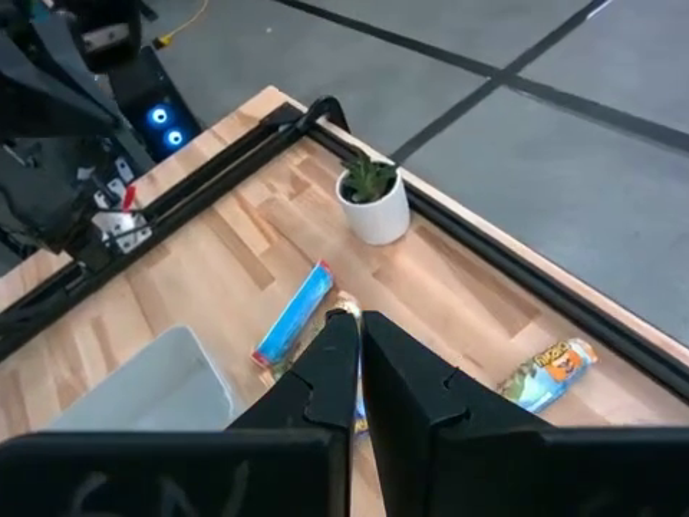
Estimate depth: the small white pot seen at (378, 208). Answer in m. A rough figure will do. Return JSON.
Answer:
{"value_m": 0.5}
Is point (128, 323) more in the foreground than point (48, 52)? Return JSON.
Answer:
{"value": false}
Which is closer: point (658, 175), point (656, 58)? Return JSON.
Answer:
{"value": "point (658, 175)"}
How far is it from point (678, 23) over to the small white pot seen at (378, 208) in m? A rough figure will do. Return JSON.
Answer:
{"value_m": 2.1}
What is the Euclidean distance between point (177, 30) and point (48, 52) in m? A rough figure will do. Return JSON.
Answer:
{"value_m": 3.8}
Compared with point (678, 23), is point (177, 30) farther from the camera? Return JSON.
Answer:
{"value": true}
